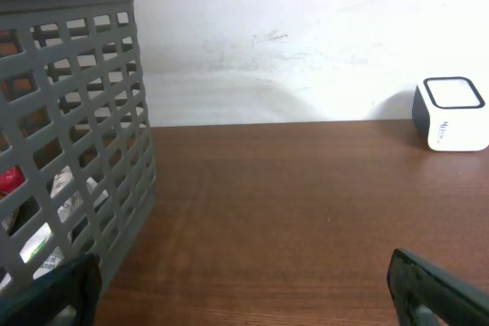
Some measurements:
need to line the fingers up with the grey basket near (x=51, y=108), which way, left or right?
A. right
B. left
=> B. left
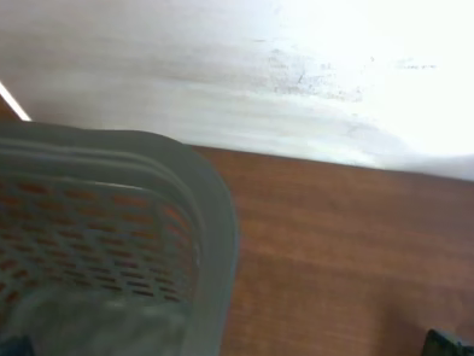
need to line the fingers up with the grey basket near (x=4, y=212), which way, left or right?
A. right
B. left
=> B. left
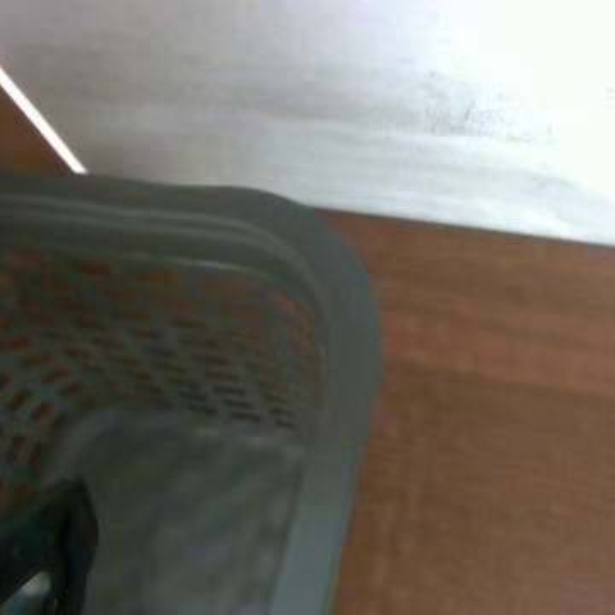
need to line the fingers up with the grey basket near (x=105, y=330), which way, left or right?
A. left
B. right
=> A. left
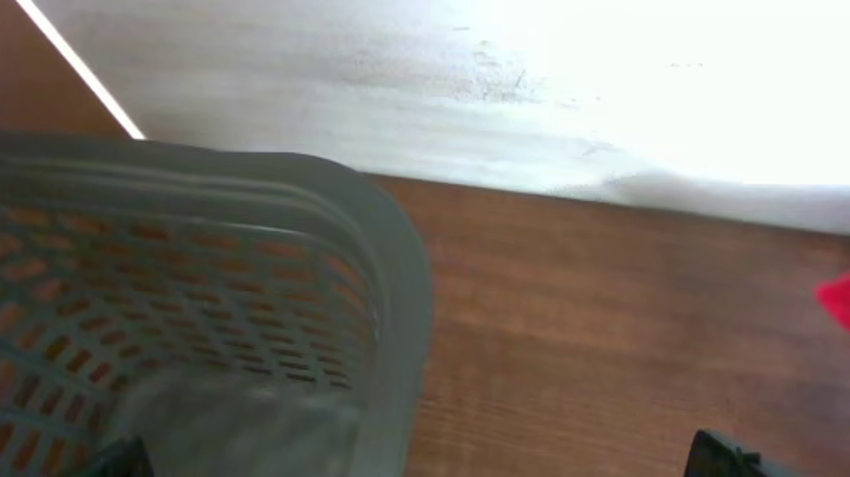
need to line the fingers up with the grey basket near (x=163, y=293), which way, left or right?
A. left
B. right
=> A. left
